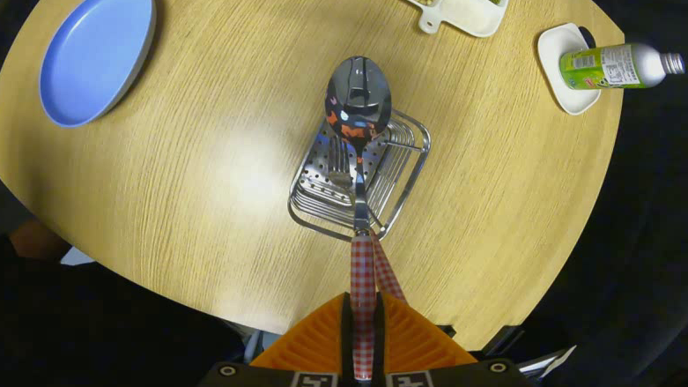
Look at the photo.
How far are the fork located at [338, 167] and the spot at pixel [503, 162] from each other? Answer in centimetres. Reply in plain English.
Straight-line distance, the fork located at [338, 167] to the spot at pixel [503, 162]: 18.8 cm.

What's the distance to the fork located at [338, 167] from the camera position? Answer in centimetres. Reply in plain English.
The z-distance from the camera to the fork located at [338, 167] is 26.9 cm.

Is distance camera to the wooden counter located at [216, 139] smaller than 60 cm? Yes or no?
yes

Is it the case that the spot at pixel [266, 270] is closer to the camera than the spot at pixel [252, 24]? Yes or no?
no

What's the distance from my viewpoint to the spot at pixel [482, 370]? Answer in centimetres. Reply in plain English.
The spot at pixel [482, 370] has a depth from the camera of 6.2 cm.

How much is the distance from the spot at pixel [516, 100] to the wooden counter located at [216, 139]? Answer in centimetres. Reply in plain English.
The spot at pixel [516, 100] and the wooden counter located at [216, 139] sit about 33.0 cm from each other.

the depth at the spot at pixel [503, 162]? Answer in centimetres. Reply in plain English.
The spot at pixel [503, 162] lies at roughly 29.2 cm from the camera.

